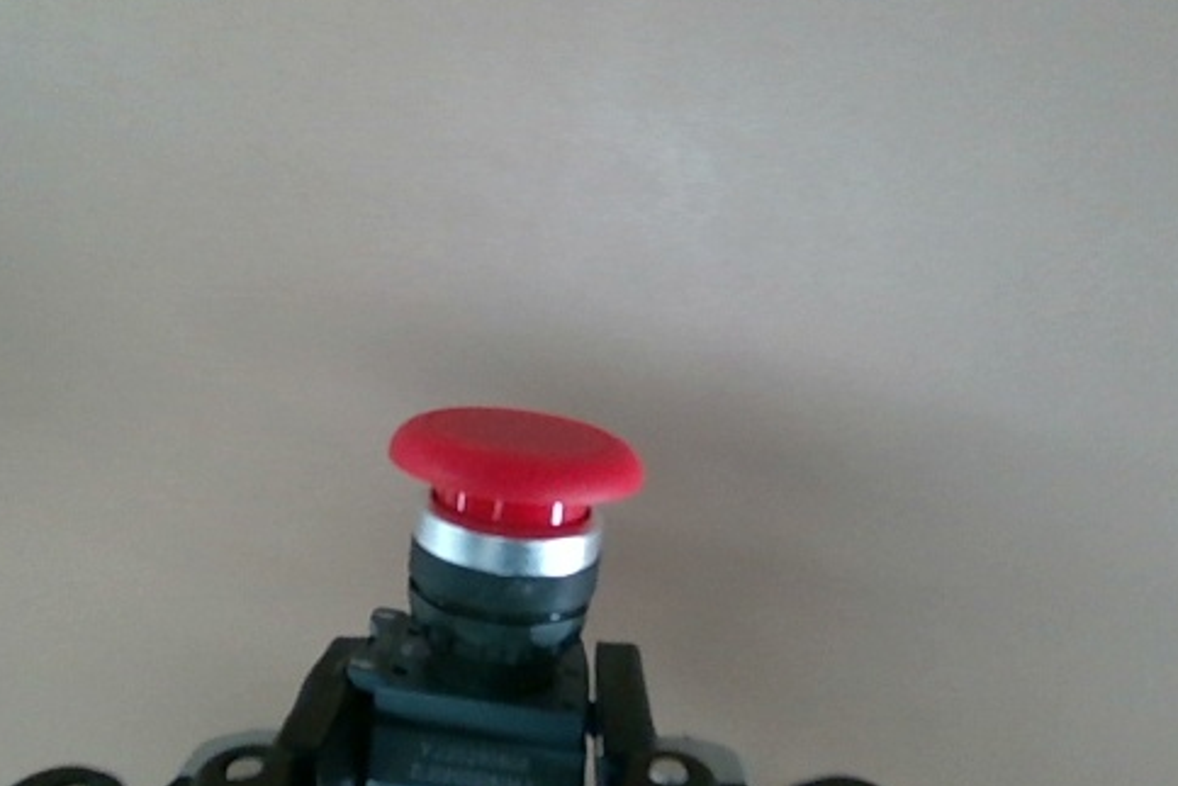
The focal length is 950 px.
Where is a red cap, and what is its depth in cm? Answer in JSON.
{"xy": [509, 473], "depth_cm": 14.3}
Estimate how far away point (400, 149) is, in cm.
38.8
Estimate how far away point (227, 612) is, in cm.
42.0
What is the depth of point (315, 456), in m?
0.407
